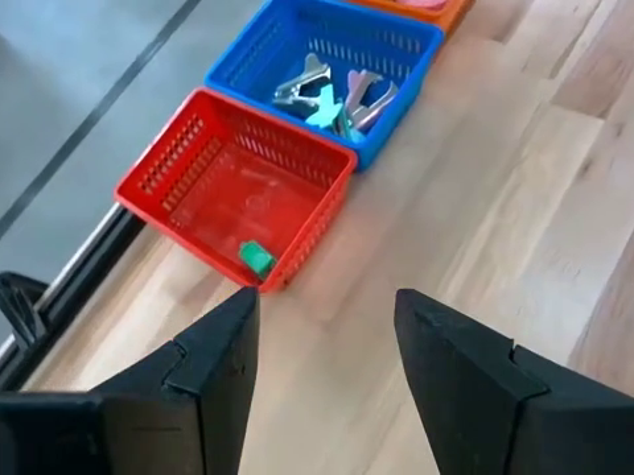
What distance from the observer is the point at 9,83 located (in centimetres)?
186.8

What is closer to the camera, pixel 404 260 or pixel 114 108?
pixel 404 260

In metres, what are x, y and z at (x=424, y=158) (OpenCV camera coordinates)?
(0.082, -0.061, 0.336)

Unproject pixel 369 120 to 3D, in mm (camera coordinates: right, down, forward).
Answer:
(40, -92, 340)

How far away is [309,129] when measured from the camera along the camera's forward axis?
0.297 m

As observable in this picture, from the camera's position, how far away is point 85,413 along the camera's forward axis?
0.033 m

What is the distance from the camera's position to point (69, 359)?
0.324 metres

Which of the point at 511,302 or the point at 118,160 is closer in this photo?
the point at 511,302

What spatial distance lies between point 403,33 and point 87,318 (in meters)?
0.334

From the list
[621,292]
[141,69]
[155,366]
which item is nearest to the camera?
[155,366]

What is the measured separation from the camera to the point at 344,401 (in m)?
0.276

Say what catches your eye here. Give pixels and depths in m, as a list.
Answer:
- green block [255, 257]: 0.305 m
- red basket [238, 203]: 0.350 m

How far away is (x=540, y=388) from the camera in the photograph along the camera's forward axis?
62mm

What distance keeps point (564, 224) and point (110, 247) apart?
34.0 centimetres

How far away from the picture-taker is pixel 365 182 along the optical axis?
1.110 feet

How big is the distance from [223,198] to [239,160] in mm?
38

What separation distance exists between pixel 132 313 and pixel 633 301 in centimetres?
34.4

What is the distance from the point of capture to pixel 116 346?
322 mm
